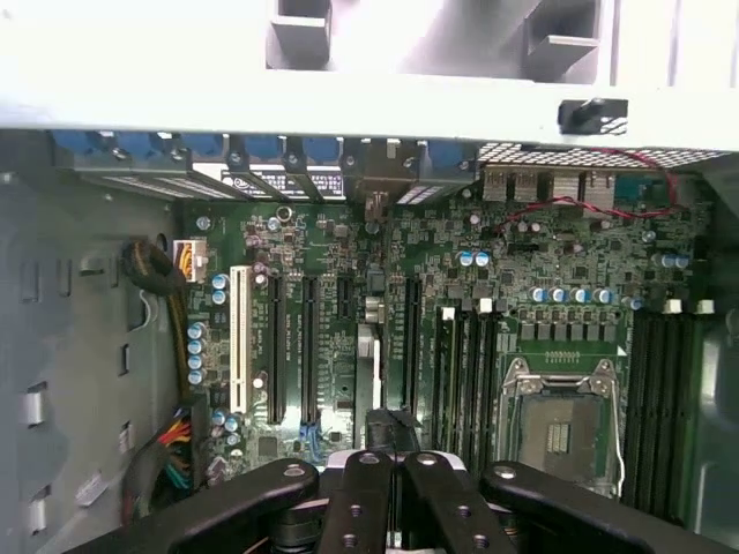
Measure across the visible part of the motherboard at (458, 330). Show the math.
Actual size ≈ 27.5 cm
Edges: (188, 322), (632, 336)
Size in the image = sqrt((632 - 188)^2 + (336 - 322)^2) = 444 px
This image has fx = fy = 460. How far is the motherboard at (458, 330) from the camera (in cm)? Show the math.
Depth = focal length * actual size / size in the image = 460 * 27.5 / 444 = 28.5 cm
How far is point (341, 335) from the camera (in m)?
0.278
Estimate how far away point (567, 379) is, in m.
0.281
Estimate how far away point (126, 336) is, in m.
0.218
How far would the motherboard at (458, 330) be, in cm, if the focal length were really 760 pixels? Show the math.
Depth = focal length * actual size / size in the image = 760 * 27.5 / 444 = 47.1 cm
